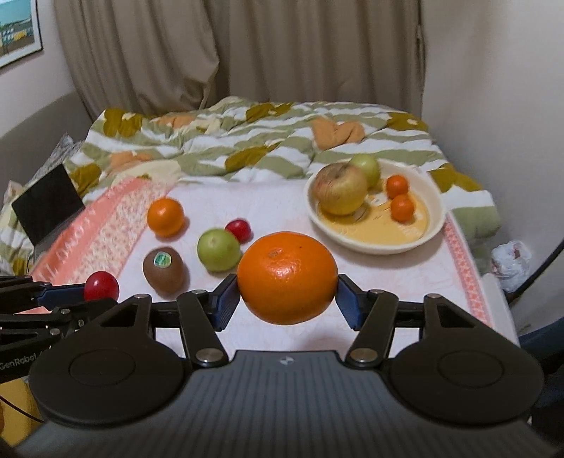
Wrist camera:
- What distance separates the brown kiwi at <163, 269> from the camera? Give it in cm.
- Somewhere near 27.4 cm.
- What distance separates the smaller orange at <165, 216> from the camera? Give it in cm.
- Somewhere near 34.6 cm.
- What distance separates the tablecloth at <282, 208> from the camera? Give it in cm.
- Somewhere near 39.2 cm.
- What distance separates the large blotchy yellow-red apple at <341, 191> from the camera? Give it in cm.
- Somewhere near 32.2 cm.
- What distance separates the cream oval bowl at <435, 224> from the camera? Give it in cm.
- Somewhere near 30.4 cm.
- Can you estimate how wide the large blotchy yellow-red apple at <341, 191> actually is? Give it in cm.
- It's about 7.6 cm across.
